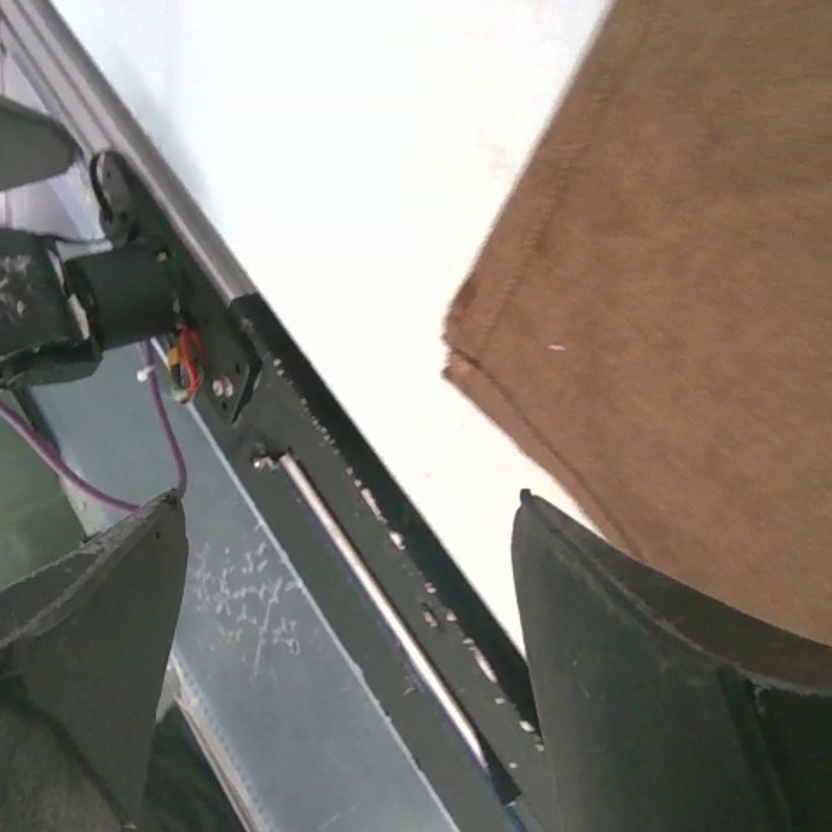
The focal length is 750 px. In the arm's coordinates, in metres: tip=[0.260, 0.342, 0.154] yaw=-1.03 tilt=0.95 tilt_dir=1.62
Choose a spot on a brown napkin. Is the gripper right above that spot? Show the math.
Brown napkin: pixel (765, 325)
Spot straight below the gripper: (705, 335)
Offset right in the image ≈ 0.016 m
Offset up in the image ≈ 0.008 m
Image right, in the arm's axes = (cos(yaw), sin(yaw)) = (cos(-1.03), sin(-1.03)) = (0.515, -0.857)
Image up, in the arm's axes = (-sin(yaw), cos(yaw)) = (0.857, 0.515)
Move = offset right · image right + offset up · image up = 0.016 · (0.515, -0.857) + 0.008 · (0.857, 0.515) = (0.015, -0.010) m
Goal = tip + move = (0.260, 0.342) + (0.015, -0.010) = (0.275, 0.332) m
Distance to move = √(0.015² + (-0.010)²) = 0.018 m
Lined up (within 0.02 m)? 0.018 < 0.02, so yes
